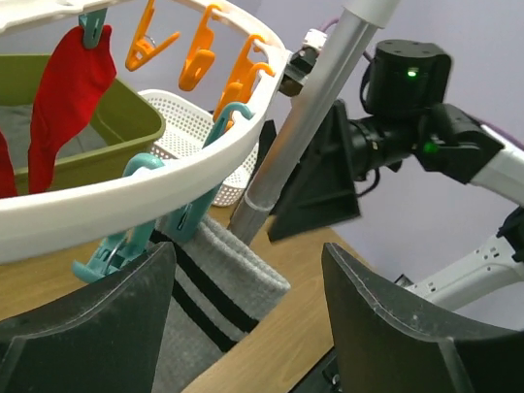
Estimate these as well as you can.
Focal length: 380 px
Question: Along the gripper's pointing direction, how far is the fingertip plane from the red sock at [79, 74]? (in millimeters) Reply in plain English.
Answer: The approach depth from the fingertips to the red sock at [79, 74] is about 237 mm.

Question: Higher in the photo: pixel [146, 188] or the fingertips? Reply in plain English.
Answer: Pixel [146, 188] is higher in the photo.

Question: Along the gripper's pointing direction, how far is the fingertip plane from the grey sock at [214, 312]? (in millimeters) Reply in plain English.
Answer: The approach depth from the fingertips to the grey sock at [214, 312] is about 7 mm.

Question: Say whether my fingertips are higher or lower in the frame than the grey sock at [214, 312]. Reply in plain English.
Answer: In the frame, the fingertips appear higher than the grey sock at [214, 312].

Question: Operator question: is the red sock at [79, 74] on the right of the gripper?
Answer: no

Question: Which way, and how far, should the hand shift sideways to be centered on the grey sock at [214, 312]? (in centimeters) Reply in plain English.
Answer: I need to move sideways to line up with the grey sock at [214, 312], and the move is 2.1 cm left.

